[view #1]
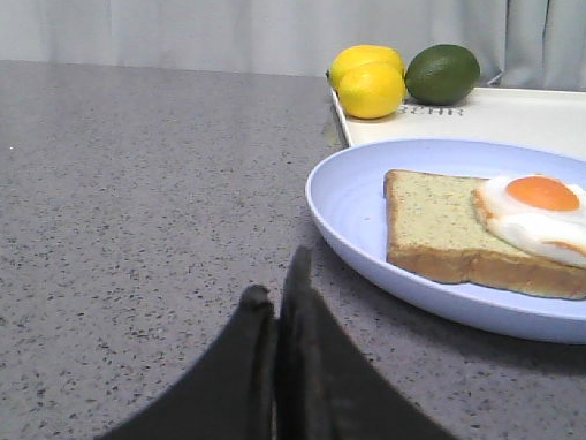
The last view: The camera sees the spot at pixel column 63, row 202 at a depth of 36.5 centimetres.
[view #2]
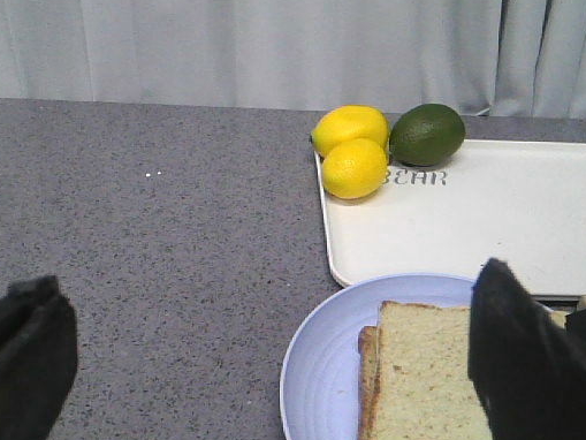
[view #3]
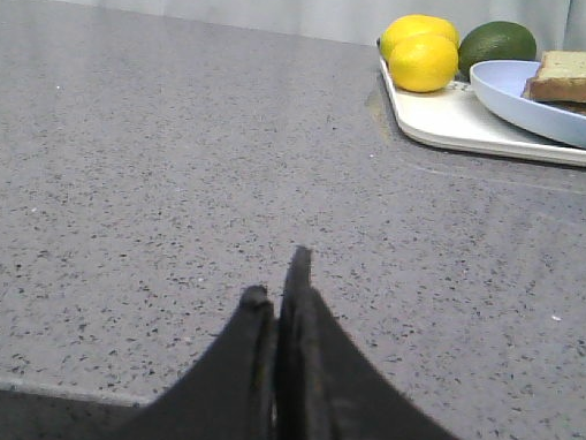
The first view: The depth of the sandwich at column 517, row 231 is 28.5 centimetres.
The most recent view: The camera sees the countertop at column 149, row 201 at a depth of 30.6 centimetres.
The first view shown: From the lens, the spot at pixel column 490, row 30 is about 74.2 centimetres away.
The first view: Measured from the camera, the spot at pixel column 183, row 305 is 27.1 centimetres away.
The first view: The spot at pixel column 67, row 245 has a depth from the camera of 31.7 centimetres.
